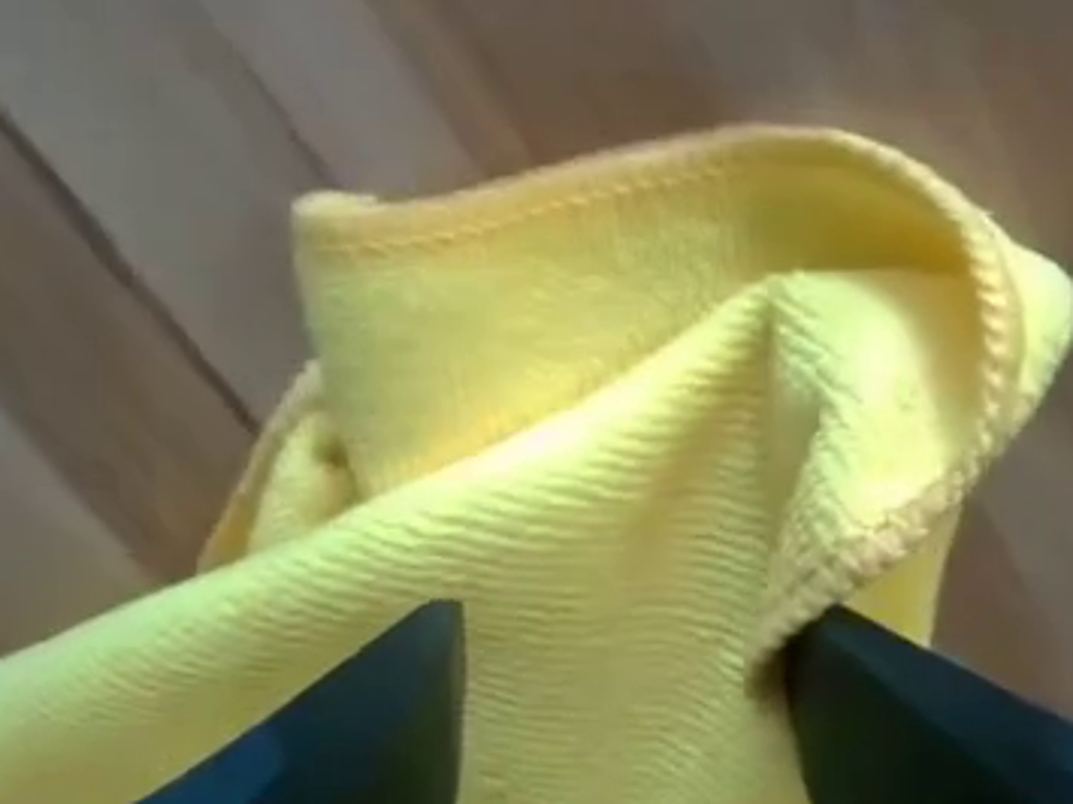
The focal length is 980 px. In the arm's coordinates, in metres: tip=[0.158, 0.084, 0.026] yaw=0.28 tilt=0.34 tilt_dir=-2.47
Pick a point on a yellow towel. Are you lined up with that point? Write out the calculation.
Yellow towel: at (615, 693)
Spot straight below the gripper: (651, 592)
Offset right in the image ≈ -0.003 m
Offset up in the image ≈ -0.015 m
Image right, in the arm's axes = (cos(yaw), sin(yaw)) = (cos(0.28), sin(0.28)) = (0.961, 0.276)
Image up, in the arm's axes = (-sin(yaw), cos(yaw)) = (-0.276, 0.961)
Move = offset right * image right + offset up * image up = -0.003 * (0.961, 0.276) + (-0.015) * (-0.276, 0.961) = (0.001, -0.015) m
New position = tip + move = (0.158, 0.084) + (0.001, -0.015) = (0.159, 0.069) m
Distance to move = sqrt(0.001^2 + (-0.015)^2) = 0.015 m
Lined up (within 0.02 m)? 0.015 < 0.02, so yes
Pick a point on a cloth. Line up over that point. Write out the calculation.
Cloth: at (615, 442)
Spot straight below the gripper: (651, 592)
Offset right in the image ≈ -0.007 m
Offset up in the image ≈ 0.016 m
Image right, in the arm's axes = (cos(yaw), sin(yaw)) = (cos(0.28), sin(0.28)) = (0.961, 0.276)
Image up, in the arm's axes = (-sin(yaw), cos(yaw)) = (-0.276, 0.961)
Move = offset right * image right + offset up * image up = -0.007 * (0.961, 0.276) + 0.016 * (-0.276, 0.961) = (-0.011, 0.013) m
New position = tip + move = (0.158, 0.084) + (-0.011, 0.013) = (0.147, 0.097) m
Distance to move = sqrt((-0.011)^2 + 0.013^2) = 0.017 m
Already lined up (within 0.02 m)? 0.017 < 0.02, so yes
